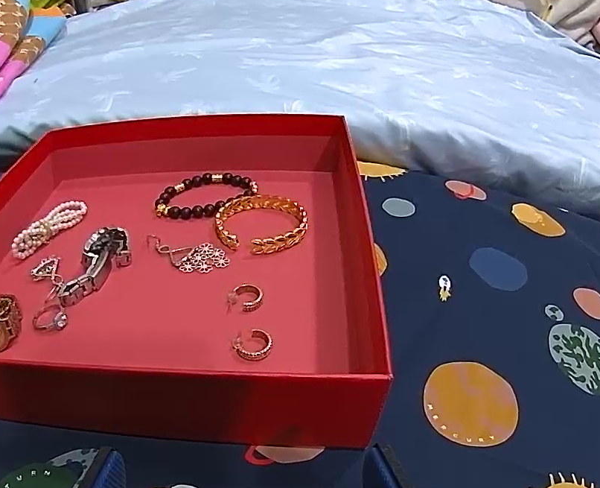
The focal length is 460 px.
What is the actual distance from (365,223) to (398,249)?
0.07 metres

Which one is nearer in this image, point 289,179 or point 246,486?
point 246,486

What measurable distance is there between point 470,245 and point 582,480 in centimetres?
17.1

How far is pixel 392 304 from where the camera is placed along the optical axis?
249 millimetres

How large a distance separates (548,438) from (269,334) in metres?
0.15

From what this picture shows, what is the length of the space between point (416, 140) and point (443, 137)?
0.91 inches

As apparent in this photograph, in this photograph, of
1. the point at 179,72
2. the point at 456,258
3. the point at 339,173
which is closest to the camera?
the point at 456,258

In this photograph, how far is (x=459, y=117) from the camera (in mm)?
394

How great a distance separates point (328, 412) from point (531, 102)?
485 mm

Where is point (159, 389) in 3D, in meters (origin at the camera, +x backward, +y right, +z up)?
(-0.151, -0.049, -0.050)

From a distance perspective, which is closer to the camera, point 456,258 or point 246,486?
point 246,486

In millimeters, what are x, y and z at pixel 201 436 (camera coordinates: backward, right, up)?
(-172, -40, -78)

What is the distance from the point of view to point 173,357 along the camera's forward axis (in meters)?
0.21

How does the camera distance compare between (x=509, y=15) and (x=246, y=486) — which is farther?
(x=509, y=15)

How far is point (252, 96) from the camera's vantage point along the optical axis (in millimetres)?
397

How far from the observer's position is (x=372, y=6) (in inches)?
34.12

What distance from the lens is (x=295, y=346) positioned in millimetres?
220

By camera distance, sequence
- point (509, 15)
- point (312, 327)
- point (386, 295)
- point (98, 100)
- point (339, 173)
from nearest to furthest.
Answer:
point (312, 327), point (386, 295), point (339, 173), point (98, 100), point (509, 15)

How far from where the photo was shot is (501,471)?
169mm

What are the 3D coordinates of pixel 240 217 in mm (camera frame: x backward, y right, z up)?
(-308, -39, 18)

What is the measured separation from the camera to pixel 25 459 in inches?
6.28

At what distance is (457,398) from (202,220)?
19.5 cm

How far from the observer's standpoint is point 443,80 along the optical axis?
49.2 cm
